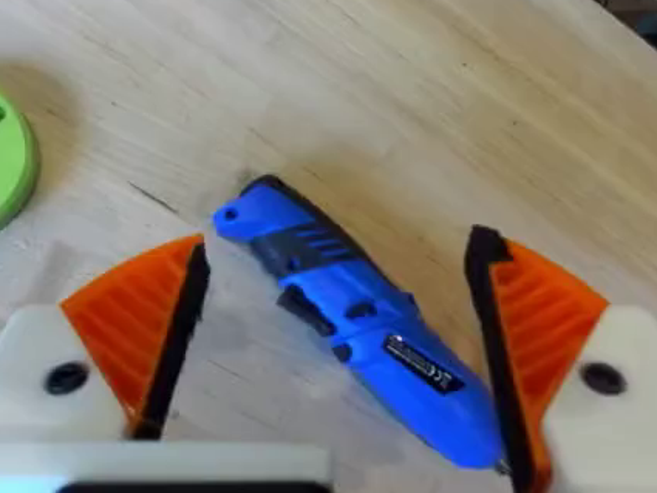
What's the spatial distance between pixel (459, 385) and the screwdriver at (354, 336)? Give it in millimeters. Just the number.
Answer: 62
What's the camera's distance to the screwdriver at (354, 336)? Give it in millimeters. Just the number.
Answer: 301
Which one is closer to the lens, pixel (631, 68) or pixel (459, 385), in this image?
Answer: pixel (459, 385)
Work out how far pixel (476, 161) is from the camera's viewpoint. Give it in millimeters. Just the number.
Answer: 394
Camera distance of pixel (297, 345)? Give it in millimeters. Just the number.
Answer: 327
